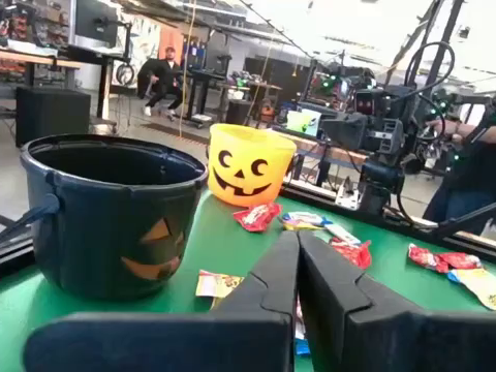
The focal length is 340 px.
Prompt: With pixel columns counted from the left edge, is the centre column minus the yellow packet at (481, 282)'s column negative or positive?
[A] negative
[B] positive
Response: A

Prompt: If the yellow packet at (481, 282) were shoved sideways into the red packet at (256, 217), which side of the yellow packet at (481, 282) would take the hit, left or right, as the camera sees it?
[A] left
[B] right
Response: A

Prompt: Measuring x from the photo's centre, increasing to the left, is the black bucket at (114, 185)'s horizontal error positive or negative?
[A] positive
[B] negative
Response: A

